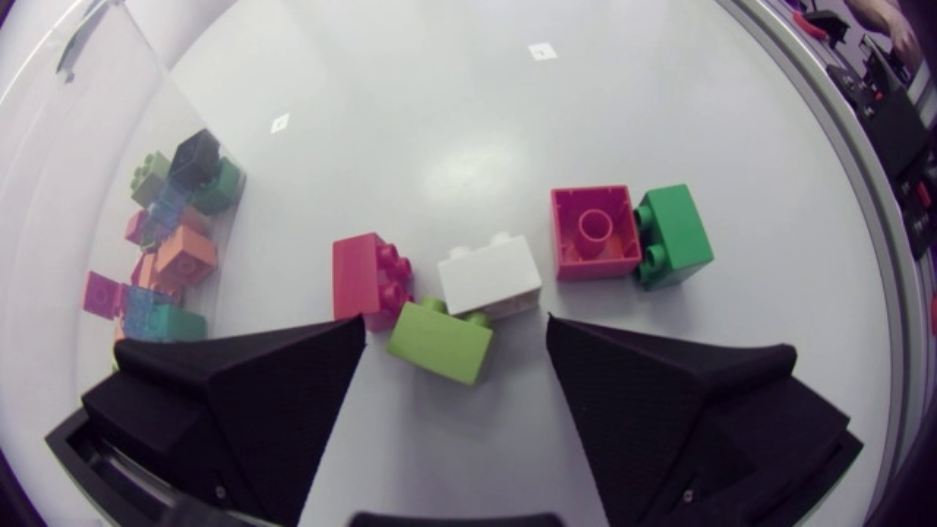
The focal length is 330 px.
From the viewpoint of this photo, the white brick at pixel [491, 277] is 10.8 centimetres away.
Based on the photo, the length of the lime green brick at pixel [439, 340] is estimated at 3.1 centimetres.
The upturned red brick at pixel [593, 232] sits 12.4 centimetres from the camera.
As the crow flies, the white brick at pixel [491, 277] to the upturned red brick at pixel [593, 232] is 4.9 centimetres.
